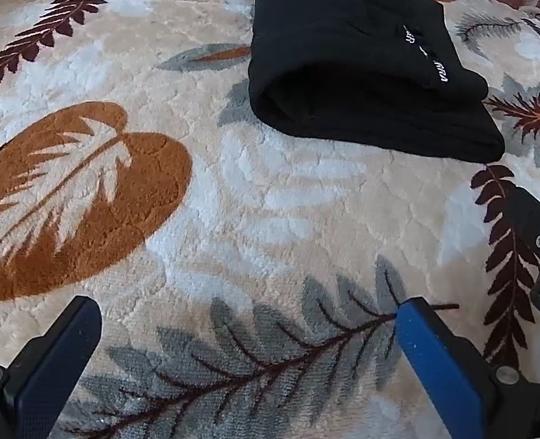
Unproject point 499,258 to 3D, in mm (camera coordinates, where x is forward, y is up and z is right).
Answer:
(183, -26, 142)

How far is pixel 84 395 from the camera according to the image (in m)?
0.118

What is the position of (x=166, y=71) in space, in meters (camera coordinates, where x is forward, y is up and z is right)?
(0.215, 0.100, -0.069)

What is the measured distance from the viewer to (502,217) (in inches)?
7.91

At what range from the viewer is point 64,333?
84mm

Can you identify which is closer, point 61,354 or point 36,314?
point 61,354

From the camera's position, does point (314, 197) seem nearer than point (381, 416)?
No

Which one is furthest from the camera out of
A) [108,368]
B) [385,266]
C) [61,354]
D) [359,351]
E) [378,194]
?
[378,194]

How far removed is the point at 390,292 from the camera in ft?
0.527

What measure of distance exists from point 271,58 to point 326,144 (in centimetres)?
6.1

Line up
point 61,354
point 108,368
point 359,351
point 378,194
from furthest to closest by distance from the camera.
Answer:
point 378,194
point 359,351
point 108,368
point 61,354

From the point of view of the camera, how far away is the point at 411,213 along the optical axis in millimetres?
187

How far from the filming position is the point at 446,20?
0.353 metres

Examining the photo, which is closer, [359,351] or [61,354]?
[61,354]

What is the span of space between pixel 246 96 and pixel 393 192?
0.109 metres

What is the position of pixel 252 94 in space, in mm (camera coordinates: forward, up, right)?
(182, 68, -9)

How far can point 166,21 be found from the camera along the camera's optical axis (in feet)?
0.804

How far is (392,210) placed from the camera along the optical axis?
0.186 metres

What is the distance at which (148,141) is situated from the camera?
181 millimetres

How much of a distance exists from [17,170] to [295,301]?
0.528 feet

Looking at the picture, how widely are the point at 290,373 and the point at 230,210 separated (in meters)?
0.081

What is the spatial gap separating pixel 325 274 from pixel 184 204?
7.4 centimetres

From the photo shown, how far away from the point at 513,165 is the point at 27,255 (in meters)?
0.333
